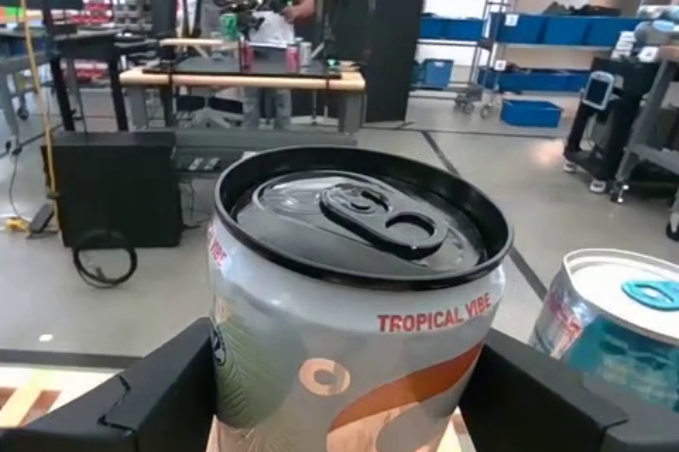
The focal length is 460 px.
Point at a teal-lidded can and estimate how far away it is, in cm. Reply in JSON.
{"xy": [640, 345], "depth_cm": 13.0}
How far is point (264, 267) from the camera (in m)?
0.074
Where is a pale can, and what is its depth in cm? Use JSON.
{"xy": [352, 338], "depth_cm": 7.0}
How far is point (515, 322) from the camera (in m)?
1.946
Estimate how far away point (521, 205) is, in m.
3.018
